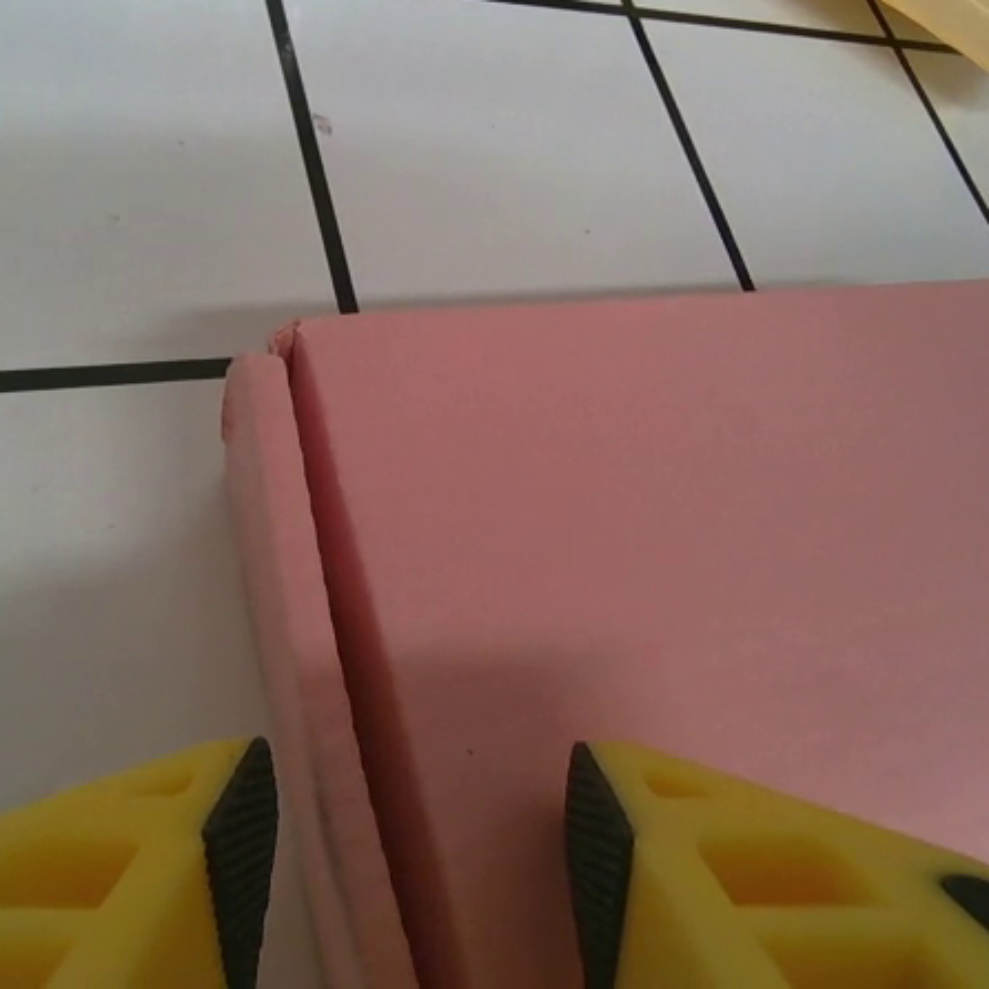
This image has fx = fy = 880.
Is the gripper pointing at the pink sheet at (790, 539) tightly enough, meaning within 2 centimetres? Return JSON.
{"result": false}

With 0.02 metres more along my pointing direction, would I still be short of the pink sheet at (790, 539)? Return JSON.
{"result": true}

